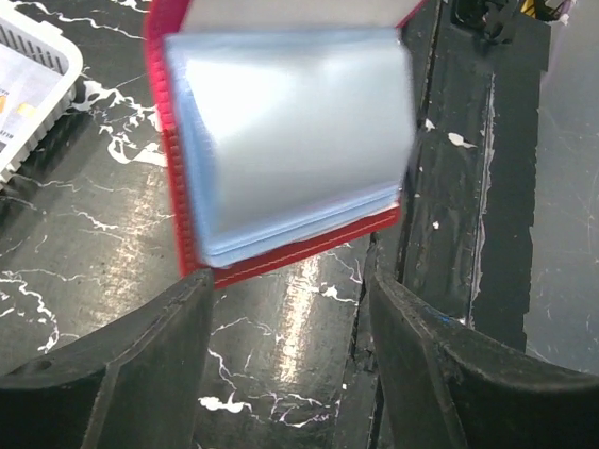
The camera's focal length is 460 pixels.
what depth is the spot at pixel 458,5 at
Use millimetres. That's 473 mm.
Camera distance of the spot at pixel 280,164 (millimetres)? I'd estimate 144 mm.
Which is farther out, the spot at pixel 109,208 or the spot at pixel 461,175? The spot at pixel 461,175 sits farther back.
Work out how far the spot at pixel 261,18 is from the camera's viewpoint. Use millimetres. Depth: 138 mm.
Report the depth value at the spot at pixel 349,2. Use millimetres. 150 mm, roughly.
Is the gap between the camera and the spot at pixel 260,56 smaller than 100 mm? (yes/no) No
